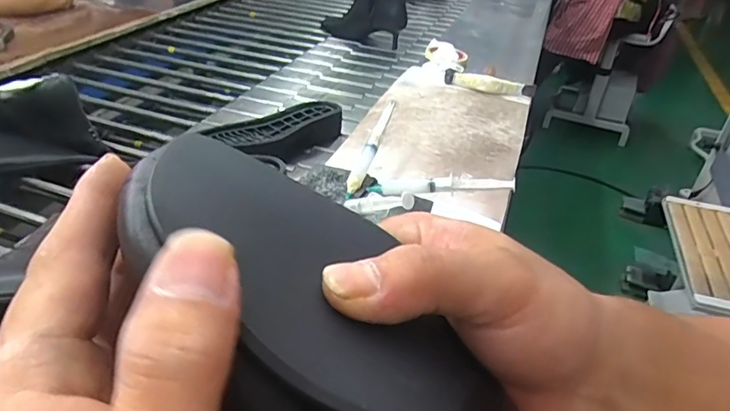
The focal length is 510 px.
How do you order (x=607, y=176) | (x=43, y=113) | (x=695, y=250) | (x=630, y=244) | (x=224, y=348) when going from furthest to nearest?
(x=607, y=176) > (x=630, y=244) > (x=695, y=250) > (x=43, y=113) > (x=224, y=348)

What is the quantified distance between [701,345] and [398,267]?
191 mm

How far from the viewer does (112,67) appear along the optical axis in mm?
1118

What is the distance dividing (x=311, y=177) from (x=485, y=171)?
25.8cm

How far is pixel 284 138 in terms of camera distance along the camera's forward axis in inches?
32.27

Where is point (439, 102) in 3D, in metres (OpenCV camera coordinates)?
(0.133, -0.183, 0.906)

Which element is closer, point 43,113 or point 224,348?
point 224,348

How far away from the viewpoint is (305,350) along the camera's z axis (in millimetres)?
140

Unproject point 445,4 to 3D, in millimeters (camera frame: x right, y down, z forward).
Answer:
(301, -751, 1904)

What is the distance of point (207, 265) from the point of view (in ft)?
0.396

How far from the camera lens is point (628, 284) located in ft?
5.356

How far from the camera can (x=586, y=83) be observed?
2645 millimetres

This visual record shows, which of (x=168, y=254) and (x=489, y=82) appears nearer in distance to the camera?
(x=168, y=254)

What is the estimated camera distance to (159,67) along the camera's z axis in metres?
1.118

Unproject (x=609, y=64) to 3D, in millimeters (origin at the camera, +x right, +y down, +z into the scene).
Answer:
(1154, -665, 2413)

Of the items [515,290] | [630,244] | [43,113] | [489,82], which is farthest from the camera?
[630,244]

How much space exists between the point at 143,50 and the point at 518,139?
0.909 m

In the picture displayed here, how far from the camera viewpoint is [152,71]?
1.090m

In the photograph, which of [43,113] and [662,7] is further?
[662,7]

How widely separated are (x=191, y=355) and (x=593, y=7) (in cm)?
241.7

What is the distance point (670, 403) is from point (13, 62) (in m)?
1.147

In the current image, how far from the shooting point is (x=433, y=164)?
2.358ft

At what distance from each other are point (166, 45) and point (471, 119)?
32.55 inches
